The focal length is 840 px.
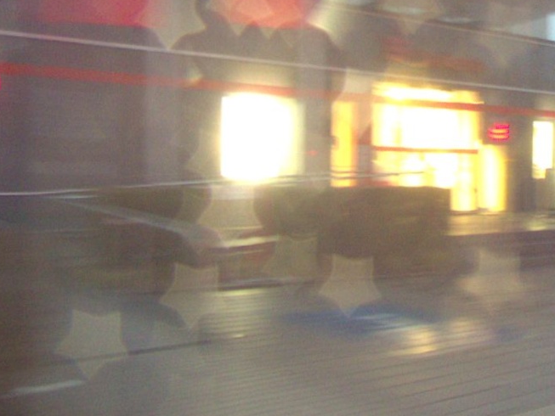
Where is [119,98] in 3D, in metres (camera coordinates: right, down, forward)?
(-2.18, -1.47, 12.13)

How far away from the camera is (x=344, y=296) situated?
8.95 metres

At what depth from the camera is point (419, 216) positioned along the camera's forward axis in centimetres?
1144

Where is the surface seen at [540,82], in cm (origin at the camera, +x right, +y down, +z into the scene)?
(555, -254, 1727)

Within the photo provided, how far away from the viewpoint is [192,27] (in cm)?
1273

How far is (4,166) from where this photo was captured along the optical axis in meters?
11.3

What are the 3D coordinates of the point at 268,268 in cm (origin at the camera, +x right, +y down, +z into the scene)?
(-9, 71, 1037)

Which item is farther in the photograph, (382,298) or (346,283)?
(346,283)

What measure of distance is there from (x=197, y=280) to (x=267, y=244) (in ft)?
4.08

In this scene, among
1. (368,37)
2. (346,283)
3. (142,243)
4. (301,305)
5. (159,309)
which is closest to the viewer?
(159,309)

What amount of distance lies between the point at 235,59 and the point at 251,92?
0.54 meters

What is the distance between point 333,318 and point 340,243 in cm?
306

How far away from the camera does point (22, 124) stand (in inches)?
452

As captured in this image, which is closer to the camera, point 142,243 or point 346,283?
point 142,243

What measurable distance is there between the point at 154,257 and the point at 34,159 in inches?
115

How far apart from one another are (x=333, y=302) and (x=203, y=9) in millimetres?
5966

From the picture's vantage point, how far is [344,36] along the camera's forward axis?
46.9 ft

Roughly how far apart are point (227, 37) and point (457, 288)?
18.1 feet

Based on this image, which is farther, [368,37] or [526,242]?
[368,37]

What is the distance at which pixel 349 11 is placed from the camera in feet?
47.1

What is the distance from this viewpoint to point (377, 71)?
1468 centimetres

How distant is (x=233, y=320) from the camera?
748cm

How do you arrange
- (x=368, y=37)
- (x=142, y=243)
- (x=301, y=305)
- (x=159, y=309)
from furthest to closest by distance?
(x=368, y=37) > (x=142, y=243) > (x=301, y=305) > (x=159, y=309)
